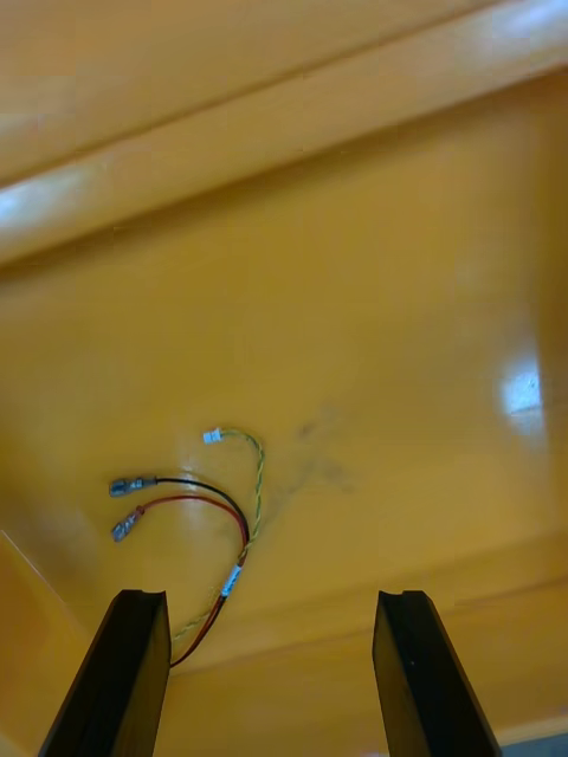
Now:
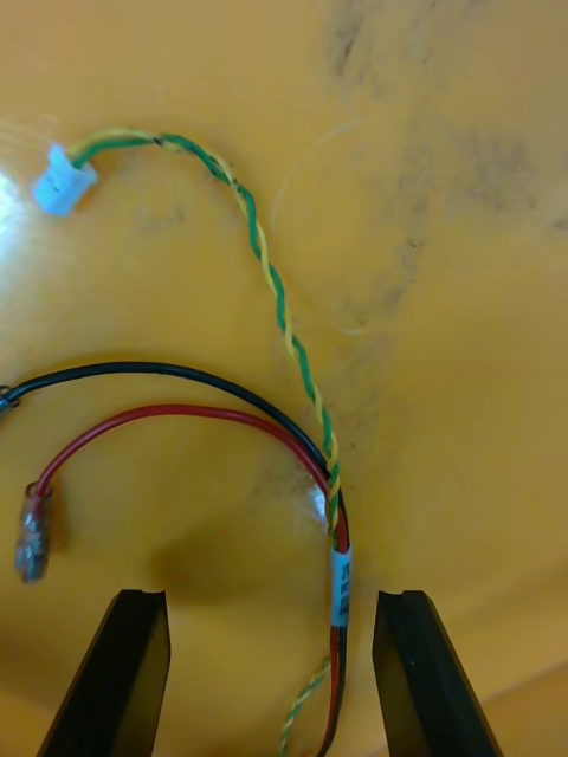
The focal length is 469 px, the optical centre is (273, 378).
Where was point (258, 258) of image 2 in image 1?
[257, 470]
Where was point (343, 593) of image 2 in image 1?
[232, 582]
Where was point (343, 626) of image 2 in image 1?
[226, 596]
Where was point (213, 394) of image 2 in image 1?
[222, 500]
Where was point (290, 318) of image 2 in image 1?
[260, 490]
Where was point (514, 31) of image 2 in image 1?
[348, 445]
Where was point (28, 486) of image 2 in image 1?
[138, 506]
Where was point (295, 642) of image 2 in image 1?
[200, 599]
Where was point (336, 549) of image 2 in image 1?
[237, 564]
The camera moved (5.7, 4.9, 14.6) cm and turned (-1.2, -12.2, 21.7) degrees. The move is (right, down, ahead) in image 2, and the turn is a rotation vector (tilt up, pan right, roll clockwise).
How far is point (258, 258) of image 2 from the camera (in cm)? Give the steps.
In image 1: (257, 470)
Lens distortion: small
Corrected for the turn = (257, 470) rotated by (1.2, 12.2, -21.7) degrees = (390, 442)
Parallax in y = 442 − 258 = 184 px
Pixels from centre = 442 − 378 = 64 px
Depth = (focal length × move down − pixels from centre × move ahead) ÷ parallax = (469 × 4.9 − 64 × 14.6) ÷ 184 = (2298.1 − 934.4) ÷ 184 = 1363.7 ÷ 184 = 7.4 cm
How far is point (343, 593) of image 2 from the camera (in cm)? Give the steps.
In image 1: (232, 582)
Lens distortion: small
Corrected for the turn = (232, 582) rotated by (1.2, 12.2, -21.7) degrees = (408, 557)
Parallax in x = 408 − 343 = 65 px
Pixels from centre = 408 − 273 = 135 px
Depth = (focal length × move right − pixels from centre × move ahead) ÷ parallax = (469 × 5.7 − 135 × 14.6) ÷ 65 = (2673.3 − 1971) ÷ 65 = 702.3 ÷ 65 = 10.8 cm
